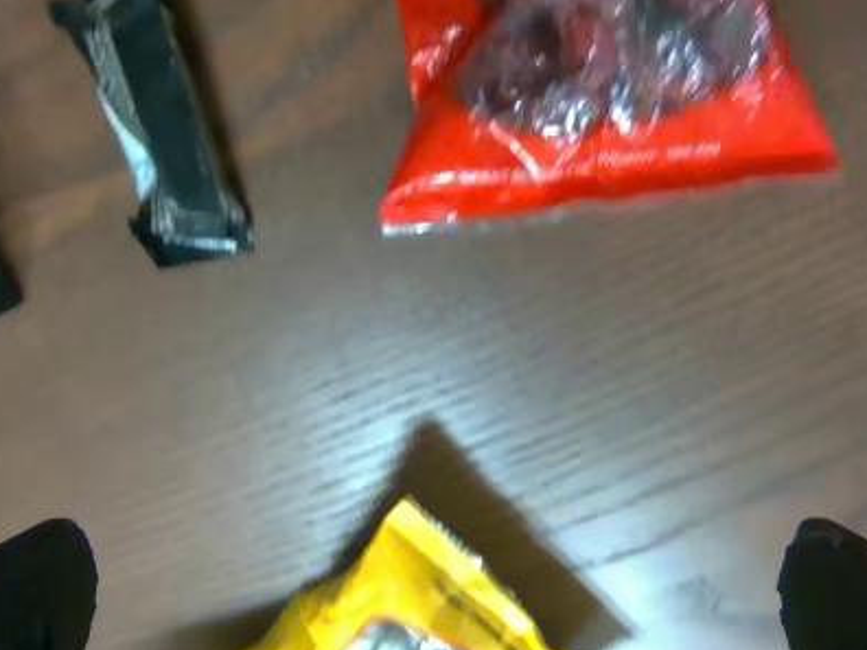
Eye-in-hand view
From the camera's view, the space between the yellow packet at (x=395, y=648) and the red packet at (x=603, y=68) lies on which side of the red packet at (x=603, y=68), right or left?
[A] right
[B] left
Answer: B
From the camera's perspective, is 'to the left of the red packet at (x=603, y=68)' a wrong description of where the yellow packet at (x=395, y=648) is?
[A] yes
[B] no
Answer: B
